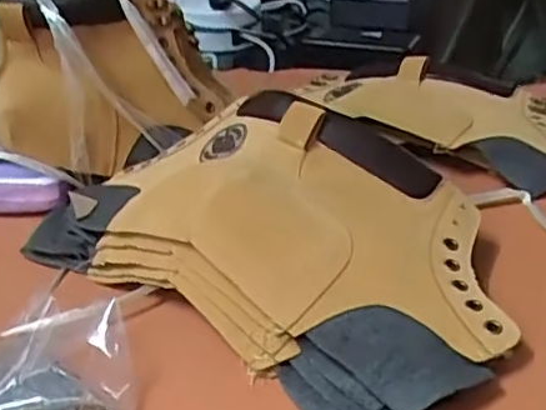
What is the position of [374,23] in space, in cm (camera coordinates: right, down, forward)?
(12.7, -22.8, 89.0)

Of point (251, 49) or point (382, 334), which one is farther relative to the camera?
point (251, 49)

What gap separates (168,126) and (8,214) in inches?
5.56

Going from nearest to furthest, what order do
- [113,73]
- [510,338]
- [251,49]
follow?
[510,338] < [113,73] < [251,49]

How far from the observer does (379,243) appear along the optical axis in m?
0.406

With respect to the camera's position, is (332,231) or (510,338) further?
(332,231)

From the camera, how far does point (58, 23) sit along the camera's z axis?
48.2cm

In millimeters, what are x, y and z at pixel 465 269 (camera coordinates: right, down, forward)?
(110, 37, 406)

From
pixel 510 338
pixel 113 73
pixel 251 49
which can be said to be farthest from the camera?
pixel 251 49

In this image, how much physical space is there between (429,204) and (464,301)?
69mm

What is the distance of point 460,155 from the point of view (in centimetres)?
52.1

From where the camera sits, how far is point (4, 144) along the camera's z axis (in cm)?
52.8

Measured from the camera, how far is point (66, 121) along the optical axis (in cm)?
51.7

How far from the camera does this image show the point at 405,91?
1.949 ft

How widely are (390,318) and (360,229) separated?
58 millimetres

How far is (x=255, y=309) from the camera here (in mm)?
379

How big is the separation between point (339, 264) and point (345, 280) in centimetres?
1.0

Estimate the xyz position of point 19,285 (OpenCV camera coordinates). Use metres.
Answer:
(-0.203, 0.065, 0.562)

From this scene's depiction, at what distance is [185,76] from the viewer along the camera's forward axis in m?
0.542

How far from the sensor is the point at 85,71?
0.499 meters

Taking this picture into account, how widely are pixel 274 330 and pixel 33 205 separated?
25.7 centimetres

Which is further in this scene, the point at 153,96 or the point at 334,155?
the point at 153,96

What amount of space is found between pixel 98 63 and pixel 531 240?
331 millimetres
